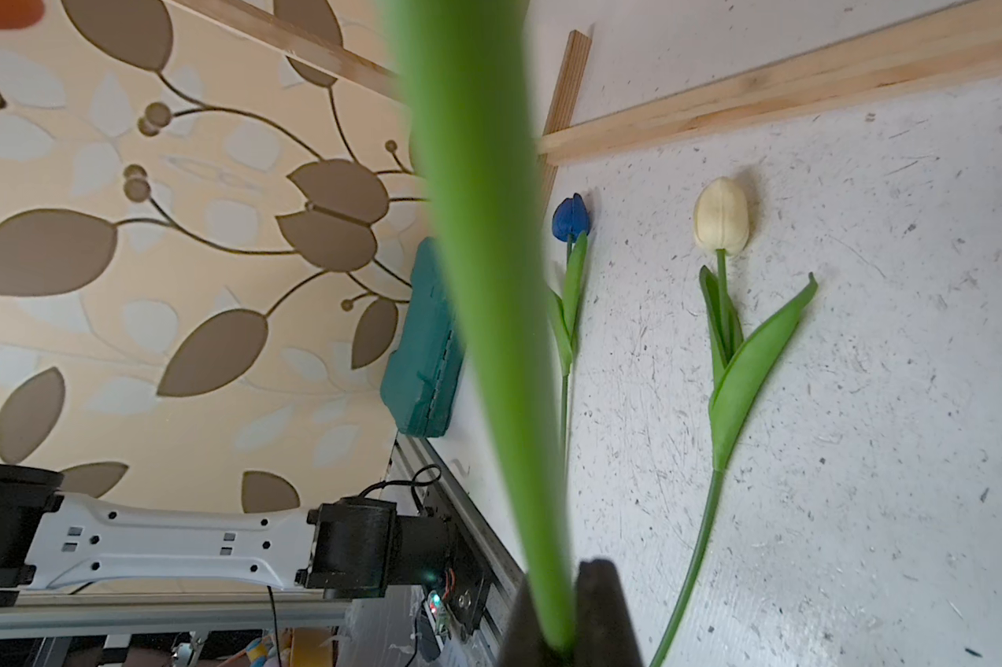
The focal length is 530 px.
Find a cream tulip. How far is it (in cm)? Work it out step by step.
Pixel: (722, 226)
Endpoints: (722, 178), (722, 249)
Size in the image = 249 − 178 = 71 px
Physical size ≈ 4.1 cm
Distance = focal length × physical size ÷ size in the image = 530 × 4.1 ÷ 71 = 30.6 cm
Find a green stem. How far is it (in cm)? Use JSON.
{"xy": [717, 476], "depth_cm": 30.8}
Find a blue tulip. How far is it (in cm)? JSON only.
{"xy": [571, 217], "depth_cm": 48.6}
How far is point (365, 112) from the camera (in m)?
0.768
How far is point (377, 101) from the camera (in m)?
0.775
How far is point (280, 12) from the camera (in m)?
0.717
